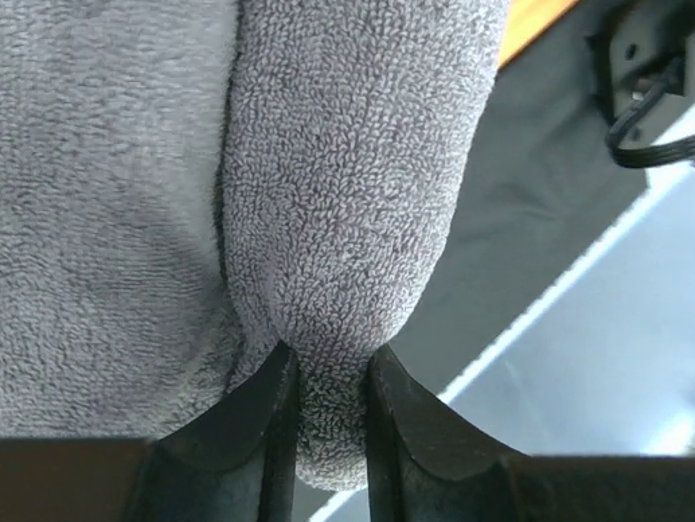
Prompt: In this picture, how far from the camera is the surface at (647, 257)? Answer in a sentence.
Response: The range from the camera to the surface at (647, 257) is 29.9 cm.

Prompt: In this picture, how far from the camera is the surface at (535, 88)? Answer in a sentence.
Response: The range from the camera to the surface at (535, 88) is 19.1 cm.

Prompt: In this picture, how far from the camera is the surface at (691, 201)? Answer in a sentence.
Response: The range from the camera to the surface at (691, 201) is 29.8 cm.

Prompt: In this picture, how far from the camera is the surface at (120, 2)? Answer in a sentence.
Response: The range from the camera to the surface at (120, 2) is 11.0 cm.

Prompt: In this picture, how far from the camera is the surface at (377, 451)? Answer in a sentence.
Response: The range from the camera to the surface at (377, 451) is 10.5 cm.

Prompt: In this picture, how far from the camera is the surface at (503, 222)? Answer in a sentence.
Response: The range from the camera to the surface at (503, 222) is 21.3 cm.

